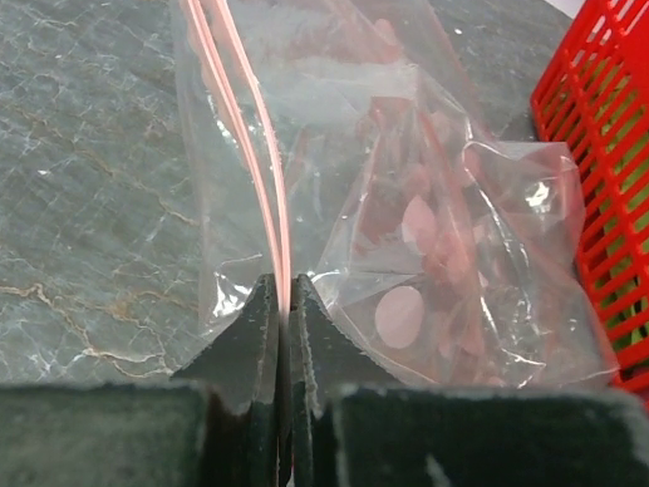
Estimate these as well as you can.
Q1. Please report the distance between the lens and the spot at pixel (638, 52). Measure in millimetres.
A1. It's 344 millimetres away.

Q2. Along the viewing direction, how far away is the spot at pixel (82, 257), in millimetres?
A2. I'd estimate 305 millimetres.

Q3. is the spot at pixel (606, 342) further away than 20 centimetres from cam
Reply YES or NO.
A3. YES.

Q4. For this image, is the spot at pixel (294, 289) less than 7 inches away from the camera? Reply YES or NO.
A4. YES.

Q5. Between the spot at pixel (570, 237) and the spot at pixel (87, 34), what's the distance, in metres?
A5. I'd say 0.377 metres.

